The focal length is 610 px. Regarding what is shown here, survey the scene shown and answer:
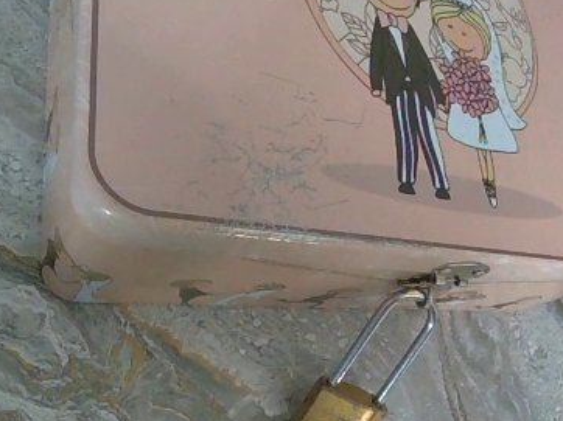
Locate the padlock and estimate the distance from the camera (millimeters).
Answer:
(339, 418), 221 millimeters

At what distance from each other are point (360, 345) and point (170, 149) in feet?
0.34

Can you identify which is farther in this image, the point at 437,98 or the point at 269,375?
the point at 269,375

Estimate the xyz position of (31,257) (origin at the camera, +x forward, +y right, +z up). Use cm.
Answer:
(21.4, -8.4, -1.6)

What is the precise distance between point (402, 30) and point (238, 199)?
9.7 centimetres

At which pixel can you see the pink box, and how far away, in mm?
(308, 83), 184 mm

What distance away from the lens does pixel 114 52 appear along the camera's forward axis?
0.16 m

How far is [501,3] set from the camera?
25.0 centimetres

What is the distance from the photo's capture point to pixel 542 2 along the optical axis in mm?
266

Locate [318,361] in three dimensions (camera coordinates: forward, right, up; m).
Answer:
(0.249, 0.015, -0.063)

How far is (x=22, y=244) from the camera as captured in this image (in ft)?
0.70

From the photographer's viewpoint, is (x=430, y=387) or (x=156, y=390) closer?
(x=156, y=390)

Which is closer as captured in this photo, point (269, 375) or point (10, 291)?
point (10, 291)

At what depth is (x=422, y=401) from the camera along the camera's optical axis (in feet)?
0.87

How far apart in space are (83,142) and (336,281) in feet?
0.33

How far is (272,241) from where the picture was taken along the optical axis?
6.41 inches

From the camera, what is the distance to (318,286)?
0.21 m

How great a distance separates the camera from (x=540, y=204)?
218 millimetres
